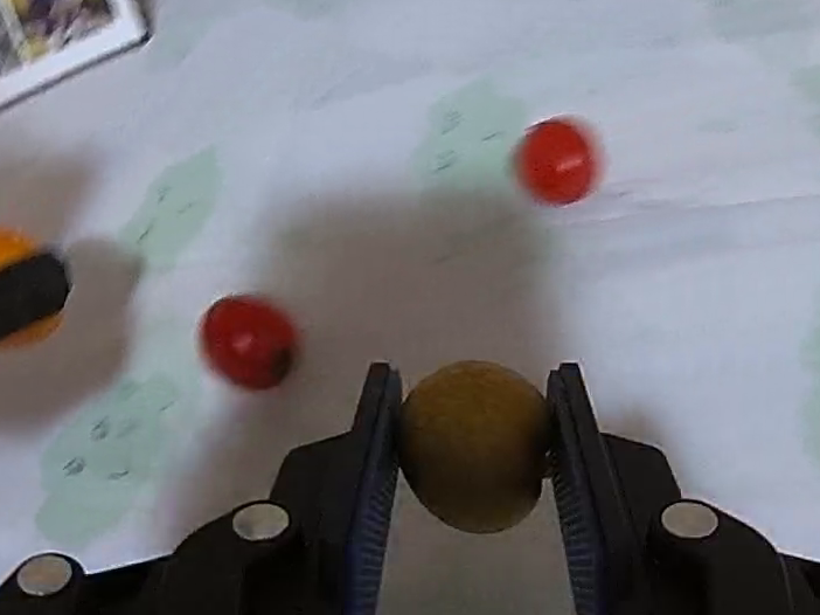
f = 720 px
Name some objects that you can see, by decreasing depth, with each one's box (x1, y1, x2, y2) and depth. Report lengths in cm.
1. red cherry tomato: [515, 118, 599, 206]; 22.1 cm
2. red cherry tomato: [200, 296, 299, 391]; 18.6 cm

